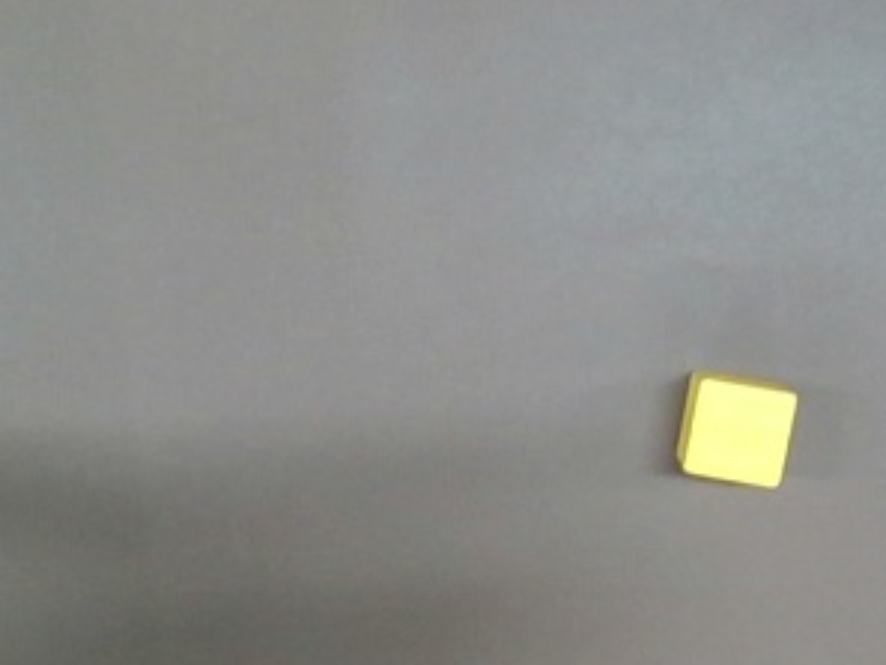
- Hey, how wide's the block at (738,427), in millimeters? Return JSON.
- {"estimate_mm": 58}
